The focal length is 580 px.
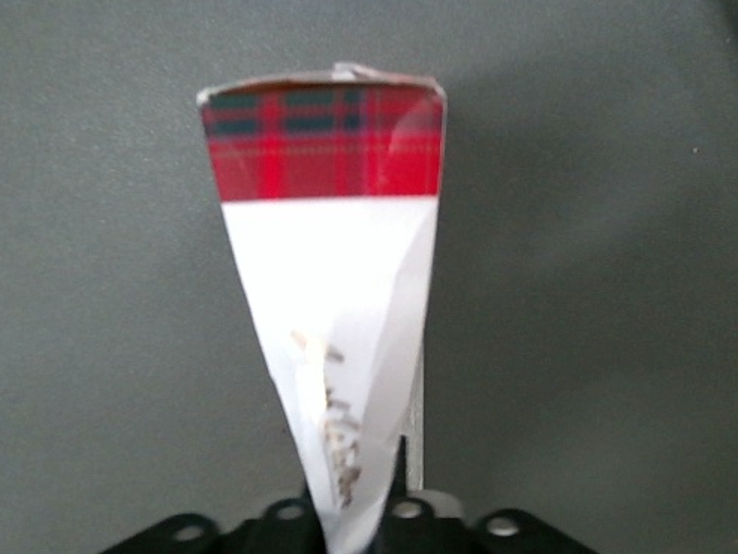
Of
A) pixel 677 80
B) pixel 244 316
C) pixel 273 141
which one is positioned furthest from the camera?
pixel 244 316

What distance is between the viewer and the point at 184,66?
193mm

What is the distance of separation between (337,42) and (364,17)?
1.2cm

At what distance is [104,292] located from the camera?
21.6 cm

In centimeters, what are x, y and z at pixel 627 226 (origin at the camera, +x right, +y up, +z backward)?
(9.0, 1.7, -19.6)

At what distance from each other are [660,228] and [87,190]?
0.199m

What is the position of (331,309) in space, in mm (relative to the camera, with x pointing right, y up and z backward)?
(-7, -6, -106)

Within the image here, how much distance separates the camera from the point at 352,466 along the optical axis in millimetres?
111

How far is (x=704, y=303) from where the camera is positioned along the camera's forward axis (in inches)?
7.90

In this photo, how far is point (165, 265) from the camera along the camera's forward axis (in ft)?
0.693

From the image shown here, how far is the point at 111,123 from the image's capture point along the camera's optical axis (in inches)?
7.86

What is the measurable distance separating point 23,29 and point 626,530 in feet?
0.932

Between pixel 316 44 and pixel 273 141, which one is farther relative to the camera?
pixel 316 44

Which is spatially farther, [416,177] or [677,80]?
[677,80]

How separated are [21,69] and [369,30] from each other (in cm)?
11.6

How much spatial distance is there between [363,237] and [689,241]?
0.146 meters

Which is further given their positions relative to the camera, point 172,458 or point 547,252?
point 172,458

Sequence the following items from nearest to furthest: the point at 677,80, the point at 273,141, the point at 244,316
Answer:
the point at 273,141, the point at 677,80, the point at 244,316

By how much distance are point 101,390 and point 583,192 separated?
192 mm

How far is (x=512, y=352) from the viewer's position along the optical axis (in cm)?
21.0

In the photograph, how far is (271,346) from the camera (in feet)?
0.357

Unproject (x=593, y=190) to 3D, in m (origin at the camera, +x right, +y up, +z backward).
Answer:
(0.076, 0.029, -0.193)

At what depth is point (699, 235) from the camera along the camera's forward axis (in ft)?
0.639
